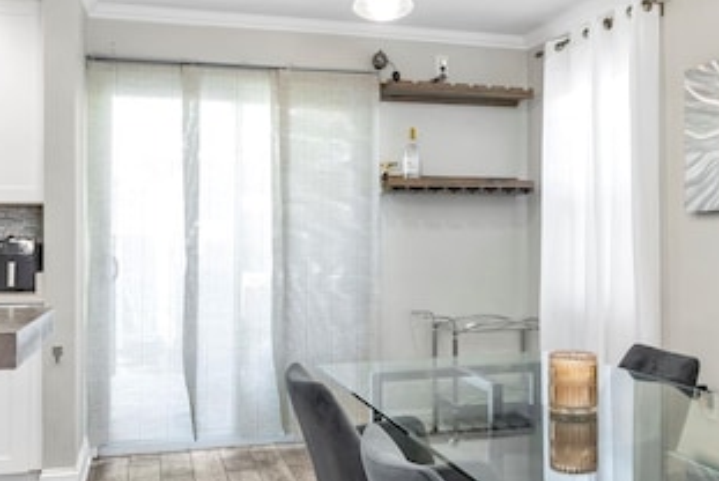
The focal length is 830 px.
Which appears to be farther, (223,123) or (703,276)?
(223,123)

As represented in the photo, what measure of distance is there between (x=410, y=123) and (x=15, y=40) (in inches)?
88.1

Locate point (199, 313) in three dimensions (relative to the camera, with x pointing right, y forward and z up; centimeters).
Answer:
(-90, 475, -41)

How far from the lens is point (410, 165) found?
4.97 m

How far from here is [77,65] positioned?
4101mm

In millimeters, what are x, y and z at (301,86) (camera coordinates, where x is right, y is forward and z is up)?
(-331, 4891, 902)

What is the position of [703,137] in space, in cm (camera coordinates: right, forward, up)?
(147, 344, 44)

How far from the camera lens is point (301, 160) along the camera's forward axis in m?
4.88

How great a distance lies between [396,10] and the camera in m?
3.41

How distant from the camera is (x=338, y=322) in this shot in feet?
16.1

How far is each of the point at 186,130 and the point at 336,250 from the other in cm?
110

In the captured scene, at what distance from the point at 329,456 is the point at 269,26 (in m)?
3.26

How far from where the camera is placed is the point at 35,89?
4.23 meters

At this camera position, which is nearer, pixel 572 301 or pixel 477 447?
pixel 477 447

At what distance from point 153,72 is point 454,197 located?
6.32 feet

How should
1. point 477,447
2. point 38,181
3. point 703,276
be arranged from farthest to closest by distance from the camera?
point 38,181 > point 703,276 > point 477,447

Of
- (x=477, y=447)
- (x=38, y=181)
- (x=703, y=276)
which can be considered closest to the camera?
(x=477, y=447)

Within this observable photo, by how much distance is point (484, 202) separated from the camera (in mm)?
5232

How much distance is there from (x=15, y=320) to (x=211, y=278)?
7.25 feet

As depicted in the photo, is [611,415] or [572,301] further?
[572,301]

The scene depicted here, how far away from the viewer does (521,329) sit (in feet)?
16.6

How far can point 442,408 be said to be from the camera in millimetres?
2401

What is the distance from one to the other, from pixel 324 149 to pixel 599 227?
5.54 ft
